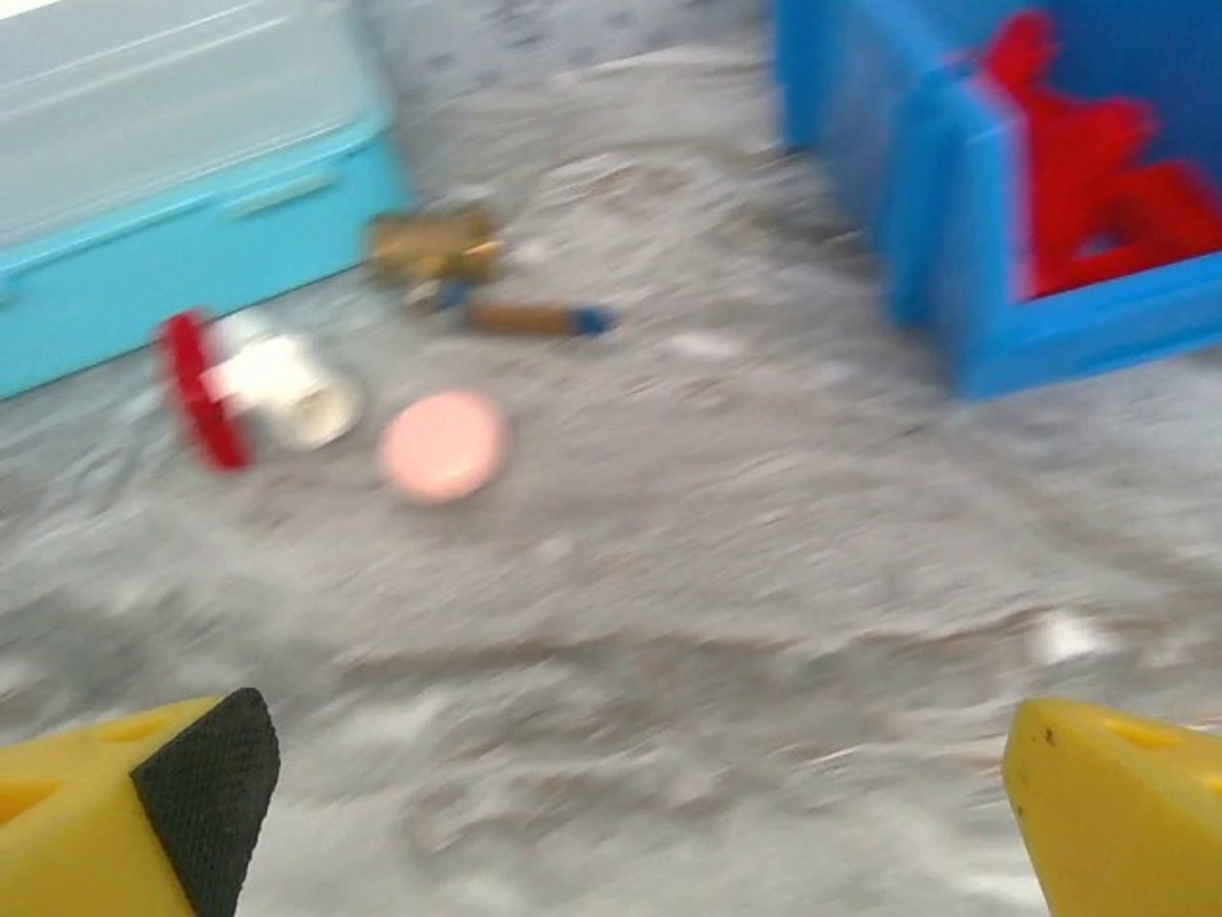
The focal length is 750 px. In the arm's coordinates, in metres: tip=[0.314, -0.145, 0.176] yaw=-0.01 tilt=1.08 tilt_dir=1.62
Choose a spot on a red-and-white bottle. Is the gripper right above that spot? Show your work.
Red-and-white bottle: at (258, 383)
Going straight down, the gripper lands at: (692, 892)
Gap right in the image ≈ -0.169 m
Gap up in the image ≈ 0.180 m
Image right, in the arm's axes = (cos(yaw), sin(yaw)) = (cos(-0.01), sin(-0.01)) = (1.000, -0.010)
Image up, in the arm's axes = (-sin(yaw), cos(yaw)) = (0.010, 1.000)
Move = gap right × image right + gap up × image up = -0.169 × (1.000, -0.010) + 0.180 × (0.010, 1.000) = (-0.167, 0.182) m
Goal = tip + move = (0.314, -0.145) + (-0.167, 0.182) = (0.147, 0.037) m
Distance to move = √((-0.167)² + 0.182²) = 0.247 m
Lined up (within 0.02 m)? 0.247 ≥ 0.02, so no
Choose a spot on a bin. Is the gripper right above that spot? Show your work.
Bin: at (993, 331)
Going straight down, the gripper lands at: (692, 892)
Gap right in the image ≈ 0.108 m
Gap up in the image ≈ 0.151 m
Image right, in the arm's axes = (cos(yaw), sin(yaw)) = (cos(-0.01), sin(-0.01)) = (1.000, -0.010)
Image up, in the arm's axes = (-sin(yaw), cos(yaw)) = (0.010, 1.000)
Move = gap right × image right + gap up × image up = 0.108 × (1.000, -0.010) + 0.151 × (0.010, 1.000) = (0.110, 0.150) m
Goal = tip + move = (0.314, -0.145) + (0.110, 0.150) = (0.424, 0.005) m
Distance to move = √(0.110² + 0.150²) = 0.186 m
Lined up (within 0.02 m)? 0.186 ≥ 0.02, so no
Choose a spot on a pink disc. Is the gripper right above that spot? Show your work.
Pink disc: at (443, 442)
Going straight down, the gripper lands at: (692, 892)
Gap right in the image ≈ -0.091 m
Gap up in the image ≈ 0.155 m
Image right, in the arm's axes = (cos(yaw), sin(yaw)) = (cos(-0.01), sin(-0.01)) = (1.000, -0.010)
Image up, in the arm's axes = (-sin(yaw), cos(yaw)) = (0.010, 1.000)
Move = gap right × image right + gap up × image up = -0.091 × (1.000, -0.010) + 0.155 × (0.010, 1.000) = (-0.089, 0.156) m
Goal = tip + move = (0.314, -0.145) + (-0.089, 0.156) = (0.225, 0.011) m
Distance to move = √((-0.089)² + 0.156²) = 0.180 m
Lined up (within 0.02 m)? 0.180 ≥ 0.02, so no
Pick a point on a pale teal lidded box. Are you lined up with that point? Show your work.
Pale teal lidded box: at (172, 213)
Going straight down, the gripper lands at: (692, 892)
Gap right in the image ≈ -0.214 m
Gap up in the image ≈ 0.254 m
Image right, in the arm's axes = (cos(yaw), sin(yaw)) = (cos(-0.01), sin(-0.01)) = (1.000, -0.010)
Image up, in the arm's axes = (-sin(yaw), cos(yaw)) = (0.010, 1.000)
Move = gap right × image right + gap up × image up = -0.214 × (1.000, -0.010) + 0.254 × (0.010, 1.000) = (-0.211, 0.256) m
Goal = tip + move = (0.314, -0.145) + (-0.211, 0.256) = (0.103, 0.111) m
Distance to move = √((-0.211)² + 0.256²) = 0.332 m
Lined up (within 0.02 m)? 0.332 ≥ 0.02, so no
